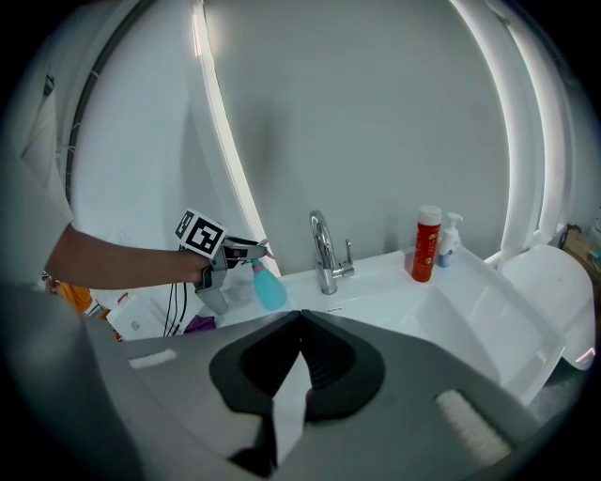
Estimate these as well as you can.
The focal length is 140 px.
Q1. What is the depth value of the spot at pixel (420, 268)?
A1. roughly 0.324 metres

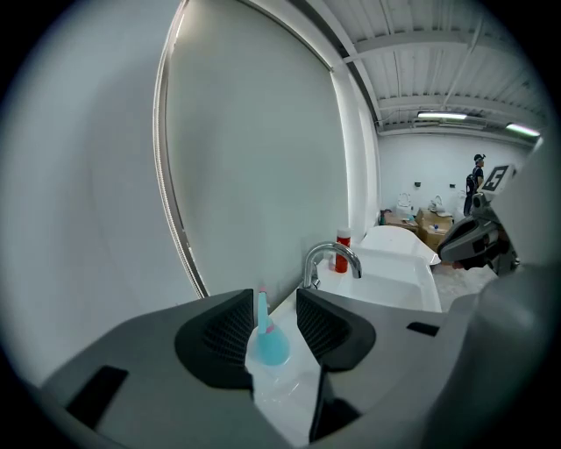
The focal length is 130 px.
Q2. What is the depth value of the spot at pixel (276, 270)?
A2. roughly 0.566 metres

